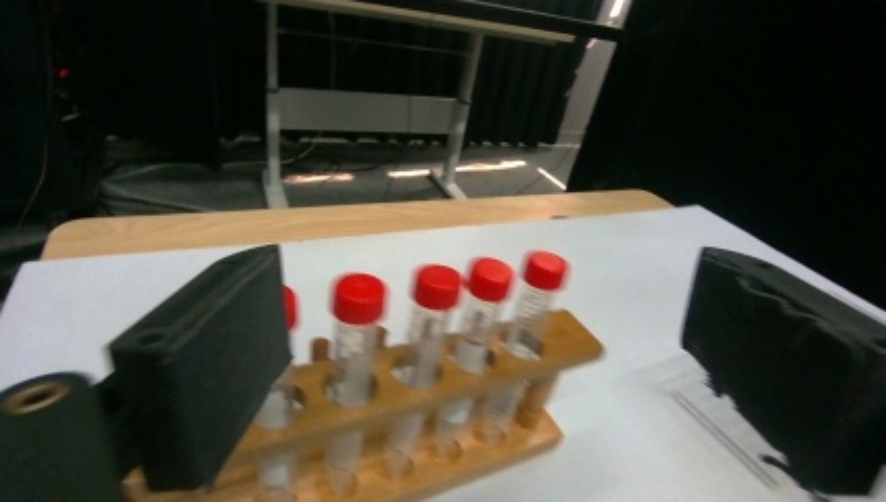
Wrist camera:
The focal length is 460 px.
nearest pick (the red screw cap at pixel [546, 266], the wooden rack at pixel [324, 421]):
the wooden rack
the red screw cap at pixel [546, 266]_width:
2 cm
